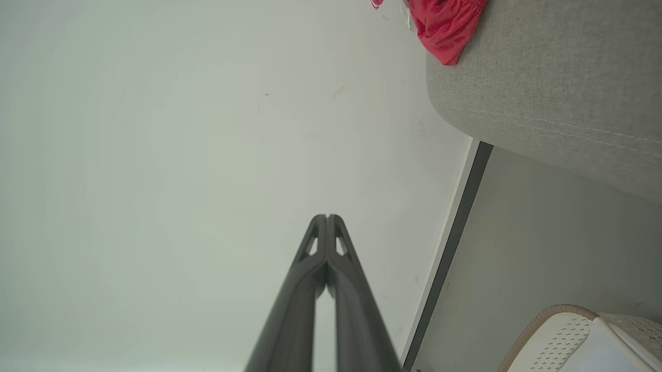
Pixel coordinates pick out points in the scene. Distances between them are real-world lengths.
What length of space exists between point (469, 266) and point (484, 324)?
159 mm

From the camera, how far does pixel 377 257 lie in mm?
786

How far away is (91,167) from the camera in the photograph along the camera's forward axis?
616 millimetres

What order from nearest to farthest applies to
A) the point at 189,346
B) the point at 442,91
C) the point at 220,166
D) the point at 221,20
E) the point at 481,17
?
the point at 481,17 < the point at 442,91 < the point at 221,20 < the point at 220,166 < the point at 189,346

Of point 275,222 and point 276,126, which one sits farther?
point 275,222

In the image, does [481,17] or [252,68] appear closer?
[481,17]

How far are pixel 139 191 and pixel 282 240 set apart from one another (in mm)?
398

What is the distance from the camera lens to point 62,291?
757 mm

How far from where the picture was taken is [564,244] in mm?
472

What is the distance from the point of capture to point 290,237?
2.426ft

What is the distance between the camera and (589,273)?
420 millimetres

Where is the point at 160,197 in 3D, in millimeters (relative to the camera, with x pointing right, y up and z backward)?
(-453, 20, -663)

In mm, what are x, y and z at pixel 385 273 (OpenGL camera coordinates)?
(177, -220, -813)

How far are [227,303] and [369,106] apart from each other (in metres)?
0.743

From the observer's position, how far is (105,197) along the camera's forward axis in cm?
65.0

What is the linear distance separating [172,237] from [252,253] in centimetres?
22.7

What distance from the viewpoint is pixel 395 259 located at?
0.793 meters

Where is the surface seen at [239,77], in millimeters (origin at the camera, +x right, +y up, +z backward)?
(-207, 288, -564)

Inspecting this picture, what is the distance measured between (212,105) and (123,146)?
9.87 inches

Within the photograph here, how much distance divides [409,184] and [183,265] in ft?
2.311

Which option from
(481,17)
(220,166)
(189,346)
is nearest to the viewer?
(481,17)

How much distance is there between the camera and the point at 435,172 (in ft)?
2.247

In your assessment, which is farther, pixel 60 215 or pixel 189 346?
pixel 189 346
